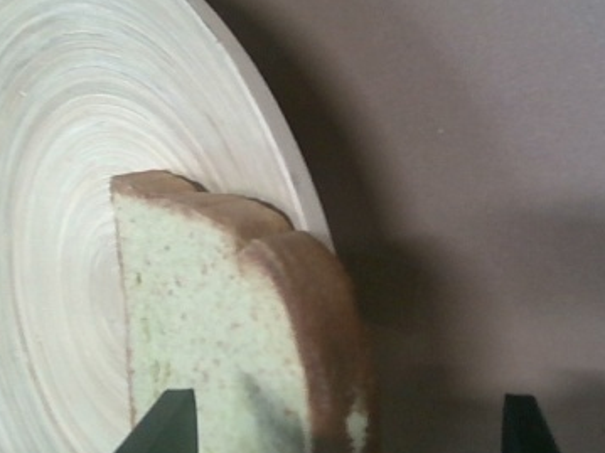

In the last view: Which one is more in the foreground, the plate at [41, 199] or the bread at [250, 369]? bread
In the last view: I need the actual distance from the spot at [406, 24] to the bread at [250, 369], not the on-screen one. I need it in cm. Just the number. 11.0
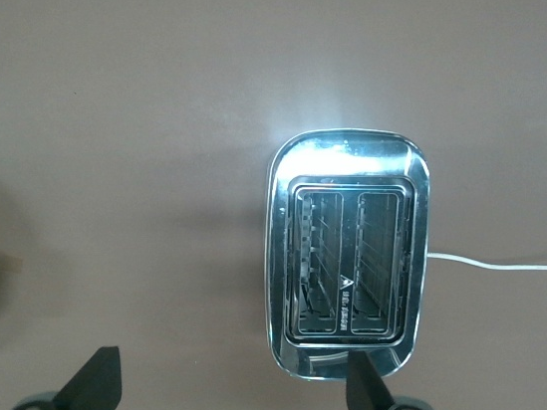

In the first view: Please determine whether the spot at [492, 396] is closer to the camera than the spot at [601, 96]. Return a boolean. false
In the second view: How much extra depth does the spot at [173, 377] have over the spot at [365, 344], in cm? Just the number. 18.3
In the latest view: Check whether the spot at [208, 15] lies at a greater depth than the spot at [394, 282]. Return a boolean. true
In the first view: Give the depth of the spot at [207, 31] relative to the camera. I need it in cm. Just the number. 19.3
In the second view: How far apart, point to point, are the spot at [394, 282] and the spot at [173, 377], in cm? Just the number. 37.8
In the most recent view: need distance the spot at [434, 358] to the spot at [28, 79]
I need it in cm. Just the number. 71.1
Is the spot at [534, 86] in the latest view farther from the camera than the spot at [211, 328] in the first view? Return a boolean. true
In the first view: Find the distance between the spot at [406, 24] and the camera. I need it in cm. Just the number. 19.4
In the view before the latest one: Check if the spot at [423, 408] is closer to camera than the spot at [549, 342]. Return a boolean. false
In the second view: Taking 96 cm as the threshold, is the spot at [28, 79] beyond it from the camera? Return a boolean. false
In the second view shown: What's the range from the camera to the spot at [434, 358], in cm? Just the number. 58.3
